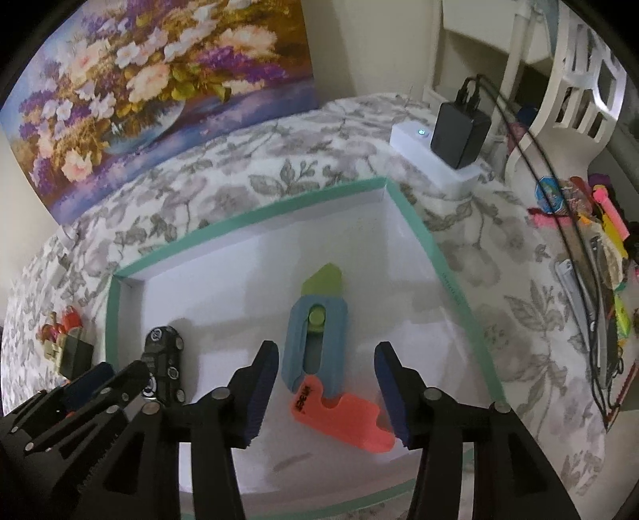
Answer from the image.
### Kindly provide the distance between point (360, 314) and point (186, 162). In mm, please. Format: JSON
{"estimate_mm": 330}

### Looking at this photo, what's the depth of point (360, 314)? In mm, please. Format: JSON
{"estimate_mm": 180}

### I'm trying to figure out how much farther back point (186, 162) is than point (245, 419). Any idea? In mm, please. Format: JSON
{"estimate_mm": 226}

### Of point (427, 136) and point (251, 360), which sits deeper in the scene? Format: JSON
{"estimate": "point (427, 136)"}

### Point (124, 204) vs point (401, 338): is the first one nearer the camera? Format: JSON
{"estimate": false}

### Point (245, 419) to point (124, 204), how far? In mm, please. Format: JSON
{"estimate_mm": 393}

